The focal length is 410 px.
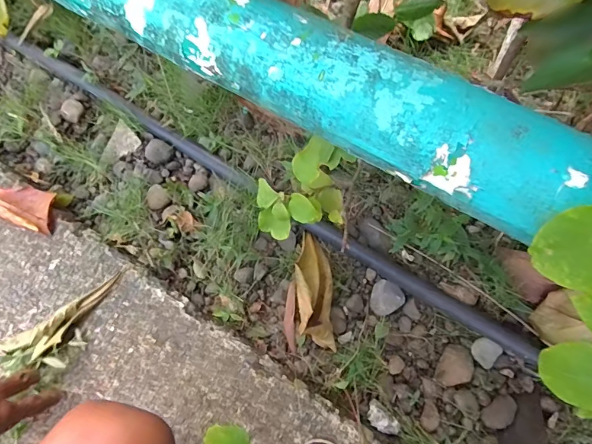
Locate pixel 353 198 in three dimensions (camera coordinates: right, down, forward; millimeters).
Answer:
(88, -36, 631)

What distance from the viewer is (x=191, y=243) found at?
0.596 m

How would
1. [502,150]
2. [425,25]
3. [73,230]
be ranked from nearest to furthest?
[502,150] → [73,230] → [425,25]

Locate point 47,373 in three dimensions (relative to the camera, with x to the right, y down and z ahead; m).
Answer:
(-0.309, 0.188, 0.512)

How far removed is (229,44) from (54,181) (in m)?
0.556

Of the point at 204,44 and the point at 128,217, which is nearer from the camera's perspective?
the point at 204,44

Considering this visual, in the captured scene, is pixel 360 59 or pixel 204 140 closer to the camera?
pixel 360 59

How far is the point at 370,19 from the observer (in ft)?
1.762

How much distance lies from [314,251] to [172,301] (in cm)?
20.2

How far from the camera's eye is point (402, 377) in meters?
0.550

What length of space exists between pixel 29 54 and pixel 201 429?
27.80 inches

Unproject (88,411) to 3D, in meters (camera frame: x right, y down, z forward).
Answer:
(-0.173, 0.157, 0.343)

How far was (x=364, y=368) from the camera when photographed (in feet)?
1.714

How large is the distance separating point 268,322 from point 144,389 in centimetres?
17.6

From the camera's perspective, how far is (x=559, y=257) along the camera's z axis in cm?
18.8

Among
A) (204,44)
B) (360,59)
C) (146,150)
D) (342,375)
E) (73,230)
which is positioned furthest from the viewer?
(146,150)

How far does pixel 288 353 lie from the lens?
55.3 cm

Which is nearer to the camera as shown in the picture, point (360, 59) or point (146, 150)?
point (360, 59)

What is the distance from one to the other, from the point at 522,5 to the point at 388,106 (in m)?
0.140

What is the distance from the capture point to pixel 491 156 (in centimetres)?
19.3

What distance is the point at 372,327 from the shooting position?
56.9 cm

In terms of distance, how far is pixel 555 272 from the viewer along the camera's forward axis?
189mm

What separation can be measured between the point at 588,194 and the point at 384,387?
41.1cm
